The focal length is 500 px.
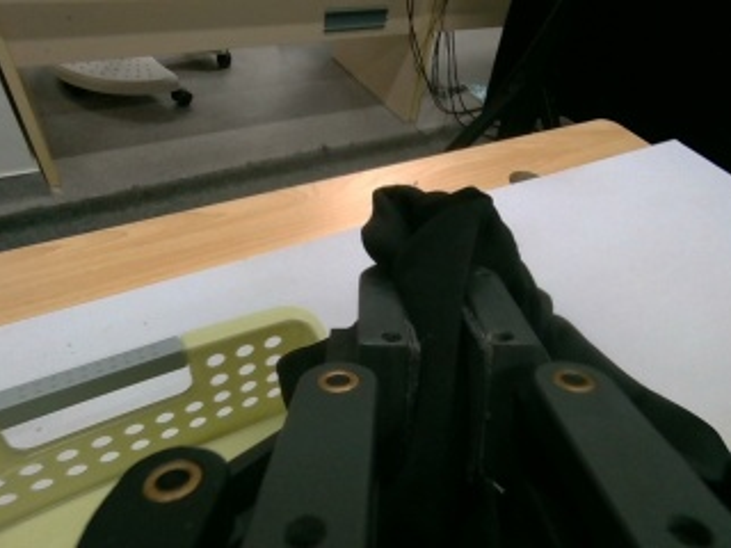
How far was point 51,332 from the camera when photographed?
322 mm

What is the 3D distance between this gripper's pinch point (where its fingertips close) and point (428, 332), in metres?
0.023

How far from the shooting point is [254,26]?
1.322 metres

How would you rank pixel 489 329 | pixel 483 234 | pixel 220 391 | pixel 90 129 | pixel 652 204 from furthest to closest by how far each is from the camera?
1. pixel 90 129
2. pixel 652 204
3. pixel 220 391
4. pixel 483 234
5. pixel 489 329

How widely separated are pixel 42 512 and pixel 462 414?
262 millimetres

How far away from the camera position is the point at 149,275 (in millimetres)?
393

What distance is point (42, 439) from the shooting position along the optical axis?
273 millimetres

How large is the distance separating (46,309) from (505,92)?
1476mm

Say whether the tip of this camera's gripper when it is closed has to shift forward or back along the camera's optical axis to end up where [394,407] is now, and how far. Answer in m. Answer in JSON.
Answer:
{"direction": "back", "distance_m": 0.030}

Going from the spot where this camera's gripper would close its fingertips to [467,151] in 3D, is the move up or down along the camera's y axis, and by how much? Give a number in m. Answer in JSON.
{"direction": "up", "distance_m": 0.154}

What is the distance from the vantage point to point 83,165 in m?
1.384

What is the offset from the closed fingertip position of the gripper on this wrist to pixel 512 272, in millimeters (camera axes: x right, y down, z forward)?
(23, -7, 4)

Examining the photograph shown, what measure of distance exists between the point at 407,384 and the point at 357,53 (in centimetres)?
205.7

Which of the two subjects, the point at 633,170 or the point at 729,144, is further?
the point at 729,144

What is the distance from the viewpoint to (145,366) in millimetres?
228

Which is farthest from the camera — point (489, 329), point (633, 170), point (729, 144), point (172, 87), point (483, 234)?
point (172, 87)

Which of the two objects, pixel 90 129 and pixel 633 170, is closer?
pixel 633 170

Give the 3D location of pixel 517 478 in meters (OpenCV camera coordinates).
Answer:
(0.024, 0.032, 0.076)

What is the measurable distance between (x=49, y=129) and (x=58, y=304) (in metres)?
1.407

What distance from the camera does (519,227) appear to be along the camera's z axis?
473mm

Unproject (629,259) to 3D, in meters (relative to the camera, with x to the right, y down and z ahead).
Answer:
(0.249, -0.014, 0.461)

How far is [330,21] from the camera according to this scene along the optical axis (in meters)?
1.413

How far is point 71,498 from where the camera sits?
0.255 m

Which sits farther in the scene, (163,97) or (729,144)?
(163,97)

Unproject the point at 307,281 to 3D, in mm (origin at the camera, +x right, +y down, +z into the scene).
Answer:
(-45, 6, 386)

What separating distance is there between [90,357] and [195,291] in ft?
0.267

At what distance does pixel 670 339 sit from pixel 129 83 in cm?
164.9
